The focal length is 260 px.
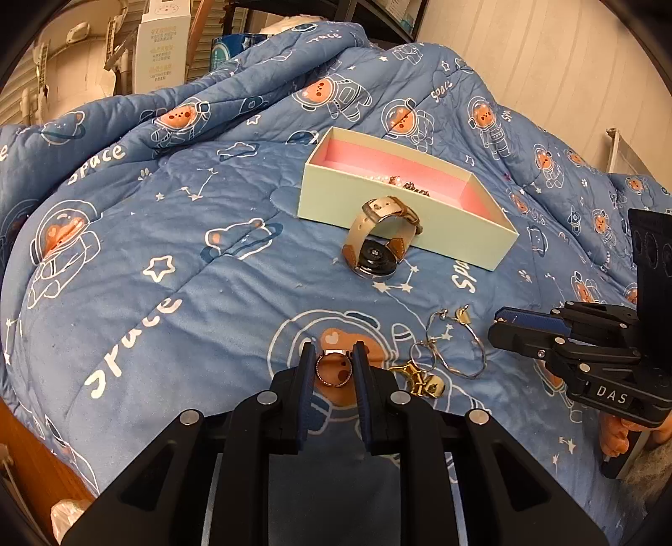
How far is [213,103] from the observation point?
0.785ft

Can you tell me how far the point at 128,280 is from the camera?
0.397ft

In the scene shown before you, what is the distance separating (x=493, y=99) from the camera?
1.209ft

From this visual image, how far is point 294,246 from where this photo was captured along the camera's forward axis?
0.604ft

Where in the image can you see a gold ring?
(333, 368)

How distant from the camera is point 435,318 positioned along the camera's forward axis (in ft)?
0.549

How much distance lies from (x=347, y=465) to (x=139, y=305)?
5.31 inches

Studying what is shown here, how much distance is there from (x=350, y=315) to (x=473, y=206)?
9.50 inches

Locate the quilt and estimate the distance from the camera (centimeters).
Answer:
(167, 252), 14.6 centimeters

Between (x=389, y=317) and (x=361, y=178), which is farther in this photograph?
(x=361, y=178)

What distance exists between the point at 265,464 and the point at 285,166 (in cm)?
28.9

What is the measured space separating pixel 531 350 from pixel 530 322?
0.025 metres

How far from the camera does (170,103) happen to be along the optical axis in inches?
8.64

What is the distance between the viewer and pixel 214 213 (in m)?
0.184

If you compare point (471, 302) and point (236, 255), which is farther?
point (471, 302)

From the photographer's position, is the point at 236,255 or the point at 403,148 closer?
the point at 236,255

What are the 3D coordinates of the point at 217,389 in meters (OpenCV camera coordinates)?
(-0.053, 0.048, 0.101)

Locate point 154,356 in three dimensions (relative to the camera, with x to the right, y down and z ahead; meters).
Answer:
(-0.088, 0.036, 0.099)

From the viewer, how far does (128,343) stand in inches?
3.83
